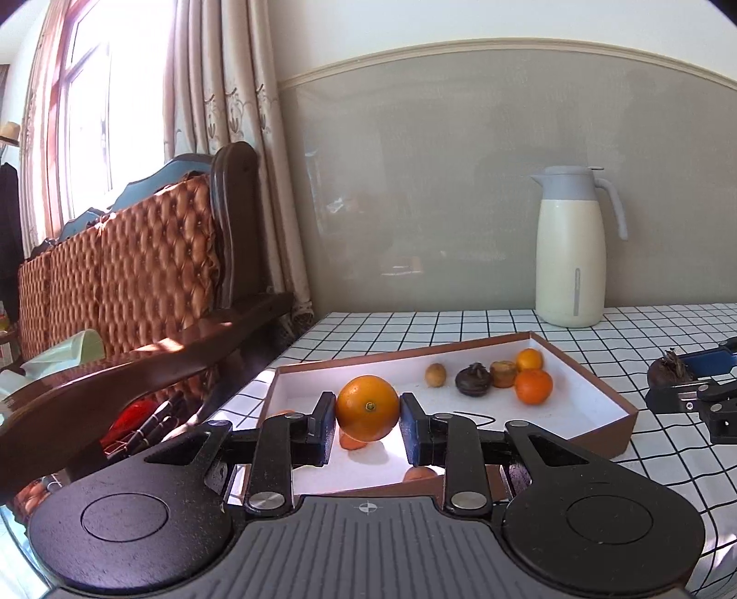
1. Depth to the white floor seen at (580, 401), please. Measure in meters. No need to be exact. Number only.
0.31
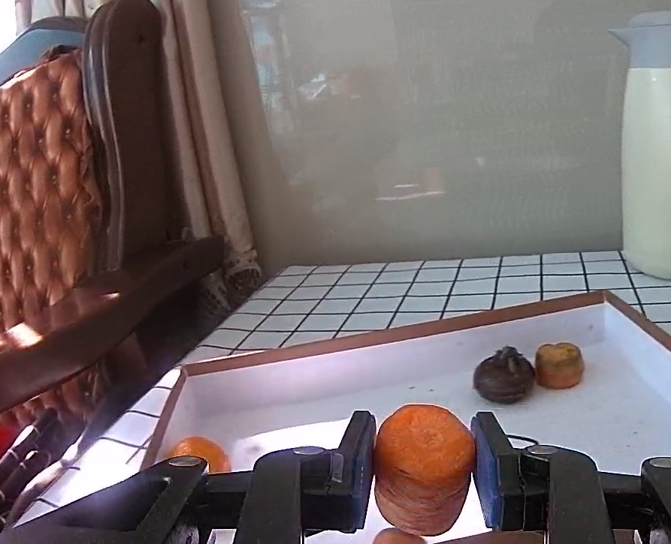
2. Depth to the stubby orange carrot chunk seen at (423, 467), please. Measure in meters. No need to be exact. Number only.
0.13
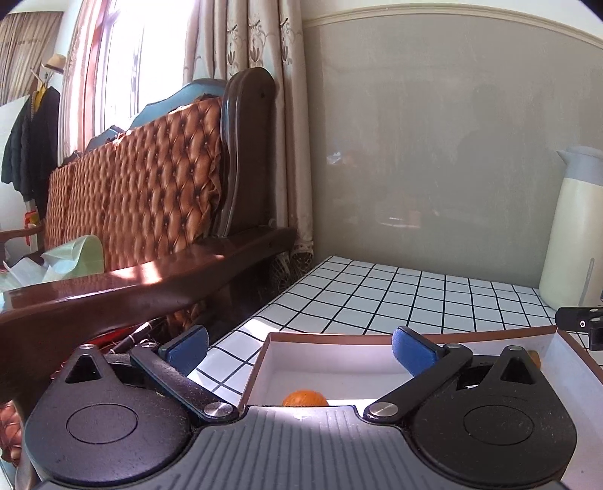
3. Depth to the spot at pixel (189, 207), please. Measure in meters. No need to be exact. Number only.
0.49
